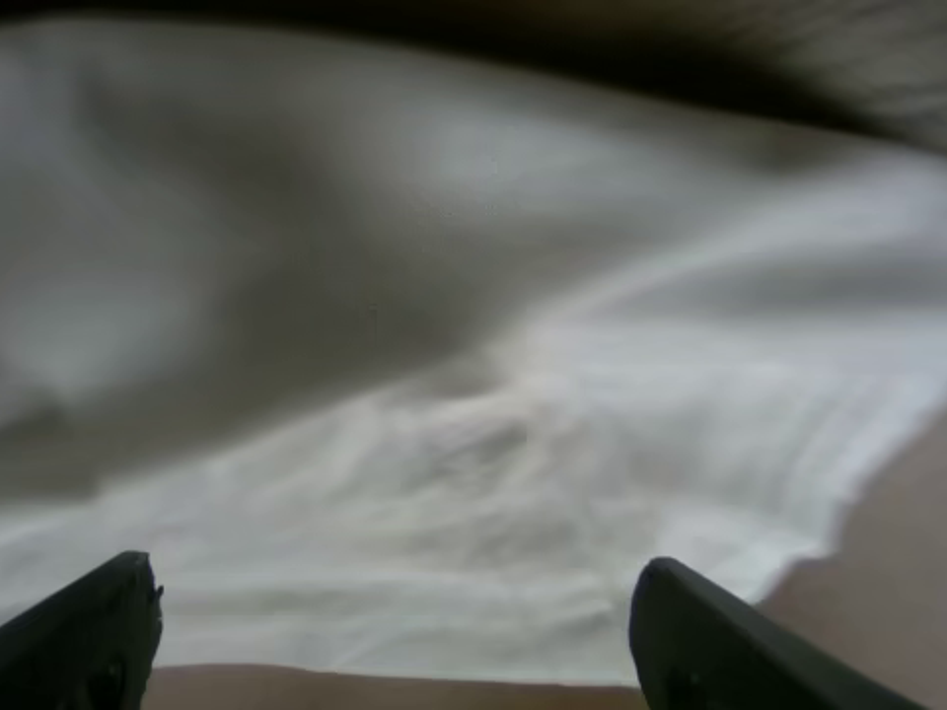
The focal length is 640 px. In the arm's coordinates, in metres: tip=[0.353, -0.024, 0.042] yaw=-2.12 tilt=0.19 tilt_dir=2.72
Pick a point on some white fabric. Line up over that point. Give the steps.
White fabric: pixel (407, 332)
Where the gripper would land: (390, 383)
Error right in the picture: about 0.003 m
Error up in the picture: about 0.012 m
Picture right, in the arm's axes = (cos(yaw), sin(yaw)) = (cos(-2.12), sin(-2.12)) = (-0.522, -0.853)
Picture up, in the arm's axes = (-sin(yaw), cos(yaw)) = (0.853, -0.522)
Move = error right * picture right + error up * picture up = 0.003 * (-0.522, -0.853) + 0.012 * (0.853, -0.522) = (0.009, -0.009) m
Goal = tip + move = (0.353, -0.024) + (0.009, -0.009) = (0.362, -0.033) m
Length of the move = sqrt(0.009^2 + (-0.009)^2) = 0.013 m
Lined up to begin with (within 0.02 m)? 0.013 < 0.02, so yes
